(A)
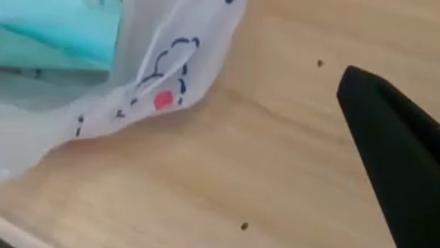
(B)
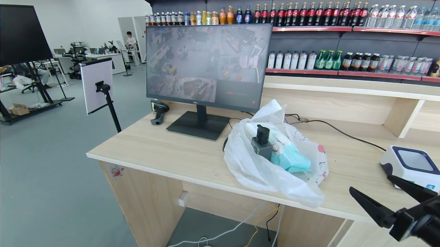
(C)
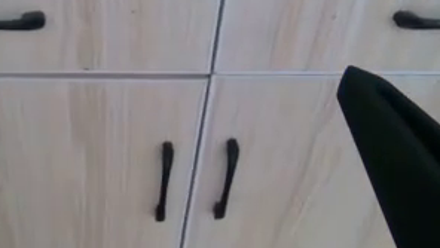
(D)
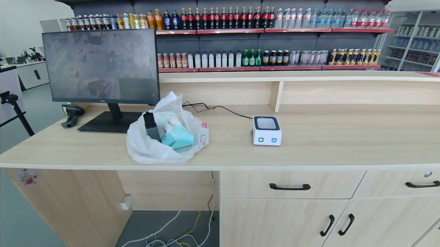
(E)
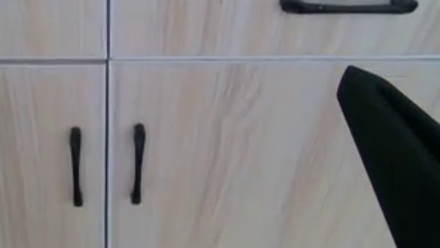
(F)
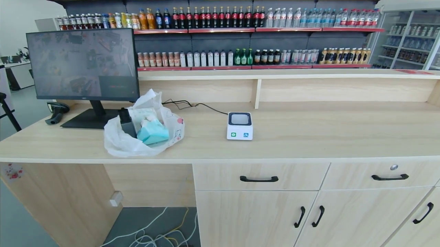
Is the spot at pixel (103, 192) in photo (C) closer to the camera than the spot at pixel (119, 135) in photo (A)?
No.
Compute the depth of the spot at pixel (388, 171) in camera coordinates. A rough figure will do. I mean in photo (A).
Around 11 cm.
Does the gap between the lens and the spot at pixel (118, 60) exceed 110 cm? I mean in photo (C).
No.
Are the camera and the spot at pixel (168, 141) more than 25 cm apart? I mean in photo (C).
Yes.
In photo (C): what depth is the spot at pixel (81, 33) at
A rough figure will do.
Around 43 cm.
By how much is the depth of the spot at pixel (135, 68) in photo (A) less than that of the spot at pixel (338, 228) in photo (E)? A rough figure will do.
52 cm.
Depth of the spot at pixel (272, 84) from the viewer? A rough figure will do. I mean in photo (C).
Around 52 cm.
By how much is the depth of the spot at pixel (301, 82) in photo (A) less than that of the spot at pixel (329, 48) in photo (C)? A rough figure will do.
20 cm.
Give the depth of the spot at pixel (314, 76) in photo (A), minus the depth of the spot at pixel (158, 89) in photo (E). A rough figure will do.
-22 cm.
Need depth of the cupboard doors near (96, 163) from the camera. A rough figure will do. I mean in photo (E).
Around 58 cm.
